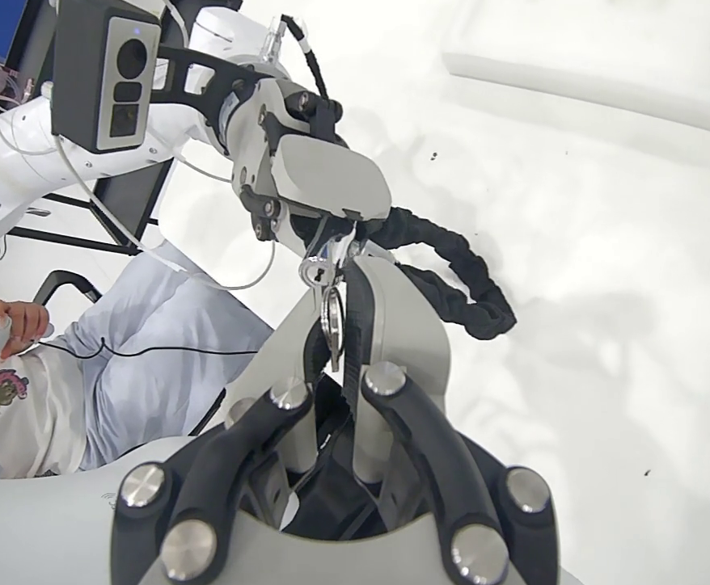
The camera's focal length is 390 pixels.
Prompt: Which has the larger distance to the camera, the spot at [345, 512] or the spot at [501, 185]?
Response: The spot at [345, 512] is further away.

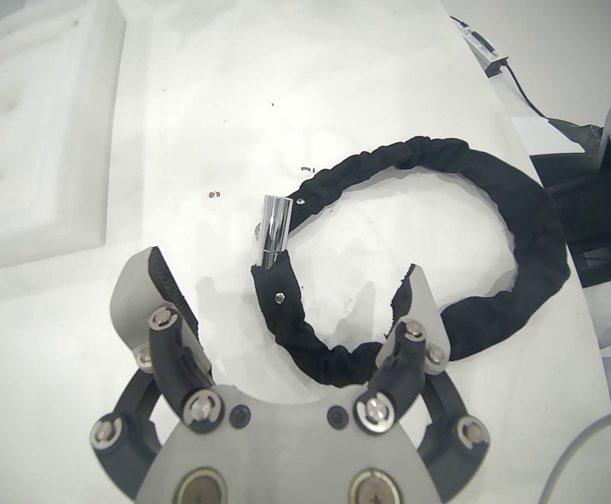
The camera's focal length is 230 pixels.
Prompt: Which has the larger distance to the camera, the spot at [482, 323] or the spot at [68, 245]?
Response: The spot at [68, 245] is further away.

